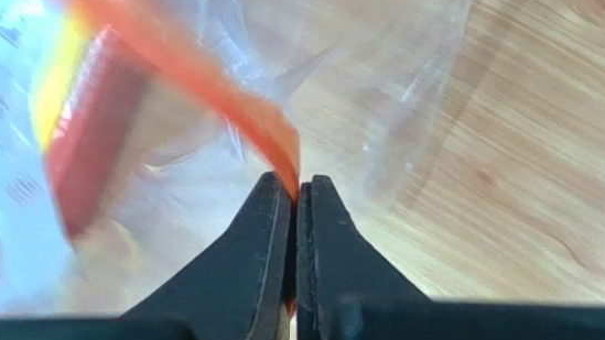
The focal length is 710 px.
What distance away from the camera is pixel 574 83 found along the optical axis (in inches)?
13.49

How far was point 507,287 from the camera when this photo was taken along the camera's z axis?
359mm

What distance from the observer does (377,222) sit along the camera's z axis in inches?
14.81

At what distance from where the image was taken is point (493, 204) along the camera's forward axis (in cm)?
35.8

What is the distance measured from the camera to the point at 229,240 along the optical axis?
107 mm

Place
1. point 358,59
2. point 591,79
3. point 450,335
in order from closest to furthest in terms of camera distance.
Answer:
point 450,335 < point 591,79 < point 358,59

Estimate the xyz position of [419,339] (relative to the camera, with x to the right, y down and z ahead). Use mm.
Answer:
(5, 8, 34)

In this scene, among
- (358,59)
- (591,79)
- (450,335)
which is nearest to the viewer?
(450,335)

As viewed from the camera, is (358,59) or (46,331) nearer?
(46,331)

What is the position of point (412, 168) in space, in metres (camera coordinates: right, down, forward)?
(0.057, -0.001, 0.369)

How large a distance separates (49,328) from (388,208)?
0.344 m

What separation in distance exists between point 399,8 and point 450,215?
0.110 meters

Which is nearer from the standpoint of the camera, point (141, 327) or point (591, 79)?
point (141, 327)

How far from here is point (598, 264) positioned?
1.134ft

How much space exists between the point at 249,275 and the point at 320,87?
293mm

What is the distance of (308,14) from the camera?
0.377 m

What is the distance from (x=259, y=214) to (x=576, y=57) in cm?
27.0

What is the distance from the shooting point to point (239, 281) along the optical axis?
0.299ft

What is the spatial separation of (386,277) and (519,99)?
11.01 inches

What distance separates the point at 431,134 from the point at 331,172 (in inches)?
2.23

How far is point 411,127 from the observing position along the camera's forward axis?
1.206 ft

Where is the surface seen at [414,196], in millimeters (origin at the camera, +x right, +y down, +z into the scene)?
(58, 13, 370)
